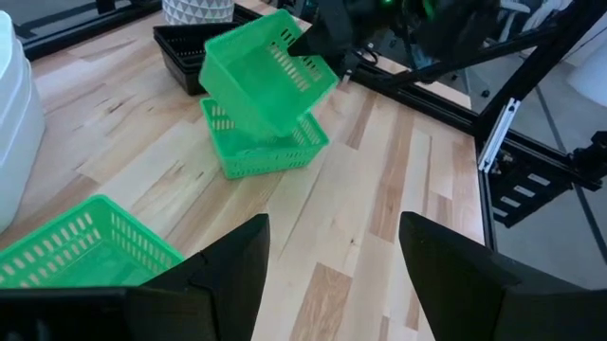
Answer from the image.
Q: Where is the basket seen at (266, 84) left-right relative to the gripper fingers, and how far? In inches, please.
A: 2.5 inches left
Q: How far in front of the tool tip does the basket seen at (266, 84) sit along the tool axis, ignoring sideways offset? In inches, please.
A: 13.1 inches
